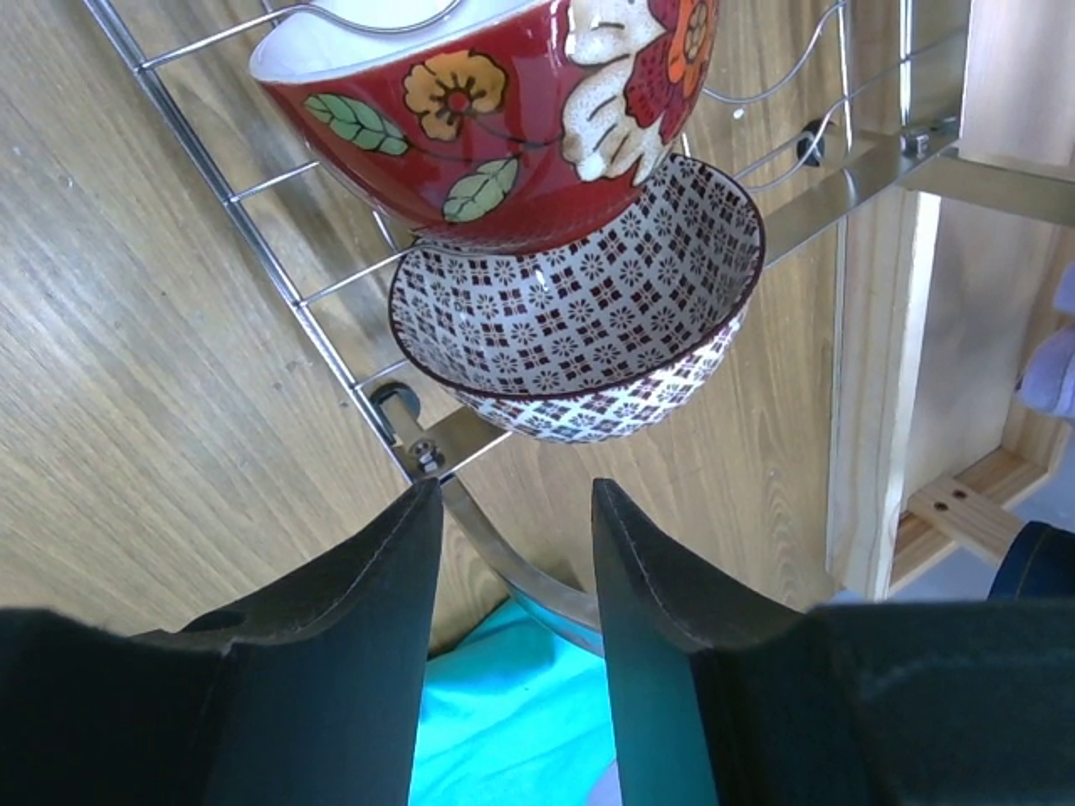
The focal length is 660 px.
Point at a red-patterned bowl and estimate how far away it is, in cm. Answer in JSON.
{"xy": [506, 126], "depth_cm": 12.9}
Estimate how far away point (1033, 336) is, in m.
0.55
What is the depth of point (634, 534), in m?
0.11
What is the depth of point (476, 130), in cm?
12.9
